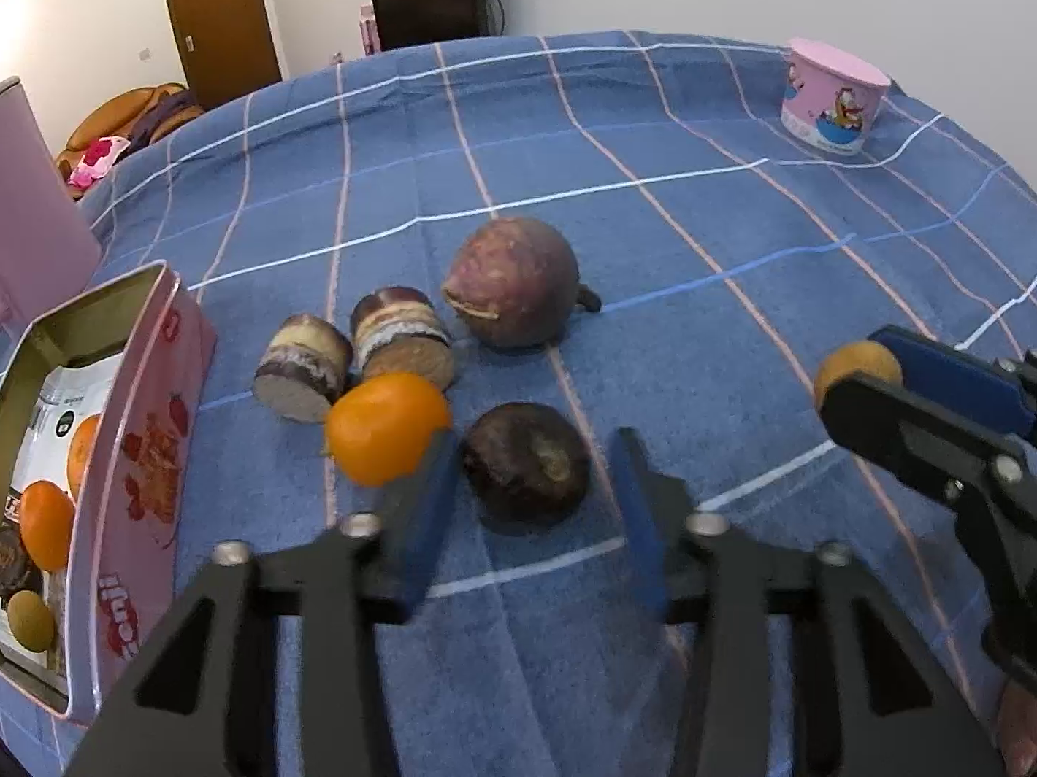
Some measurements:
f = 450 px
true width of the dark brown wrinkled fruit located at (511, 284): 0.045 m.
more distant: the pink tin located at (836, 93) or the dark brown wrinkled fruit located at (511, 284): The pink tin.
